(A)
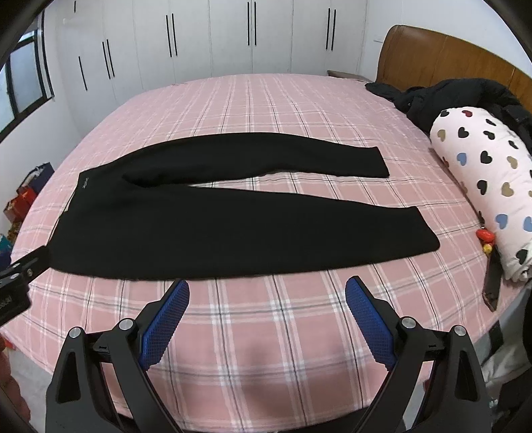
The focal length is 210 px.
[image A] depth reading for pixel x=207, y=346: 23.0 cm
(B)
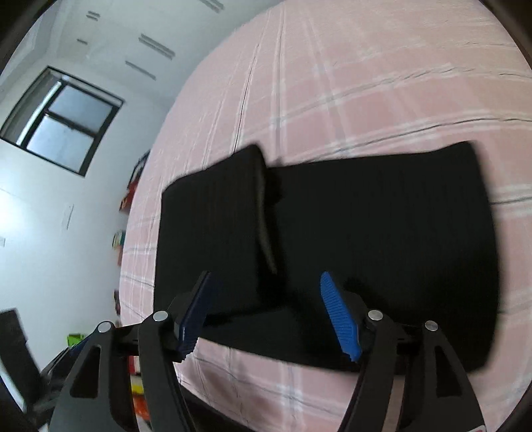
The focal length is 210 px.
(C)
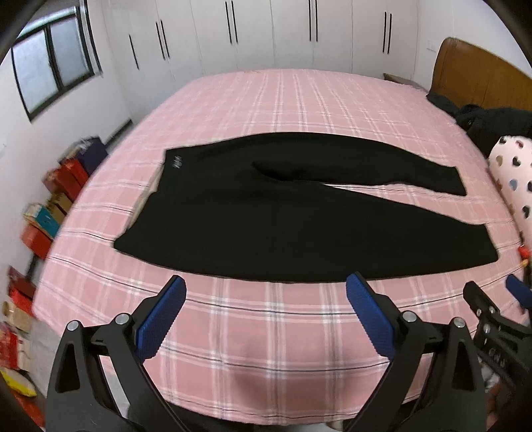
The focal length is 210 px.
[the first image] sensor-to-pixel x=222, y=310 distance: 26.6 cm
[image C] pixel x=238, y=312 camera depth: 27.9 cm
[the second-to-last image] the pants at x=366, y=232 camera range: 15.7 cm
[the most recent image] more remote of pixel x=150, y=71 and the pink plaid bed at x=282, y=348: Pixel x=150, y=71
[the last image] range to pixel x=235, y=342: 24.9 cm
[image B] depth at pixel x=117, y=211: 178.0 cm
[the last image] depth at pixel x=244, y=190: 39.8 cm
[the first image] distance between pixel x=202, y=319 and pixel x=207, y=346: 4.0 cm
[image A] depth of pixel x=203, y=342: 23.3 cm
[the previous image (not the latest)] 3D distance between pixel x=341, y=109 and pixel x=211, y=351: 36.9 cm
